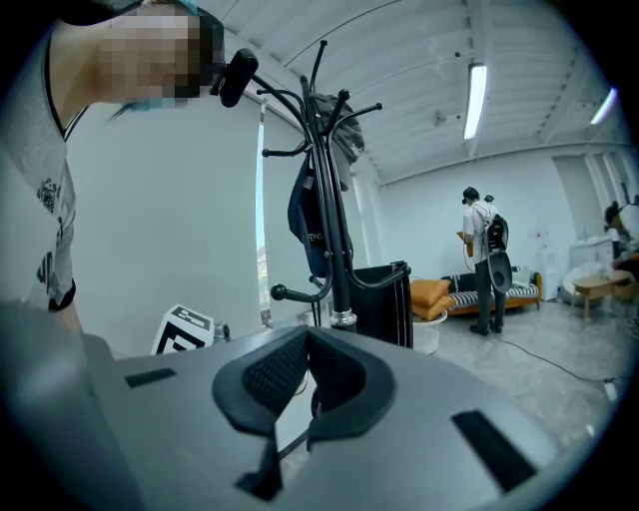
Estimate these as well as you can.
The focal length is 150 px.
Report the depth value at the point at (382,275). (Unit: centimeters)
80.4cm or so.

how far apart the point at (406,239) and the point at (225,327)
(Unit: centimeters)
Approximately 300.2cm.

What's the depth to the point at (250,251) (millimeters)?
Approximately 803mm.

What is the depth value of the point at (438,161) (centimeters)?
The camera is 208.1cm from the point at (438,161).

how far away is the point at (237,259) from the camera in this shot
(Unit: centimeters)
Around 74.0cm.

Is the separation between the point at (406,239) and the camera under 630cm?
yes

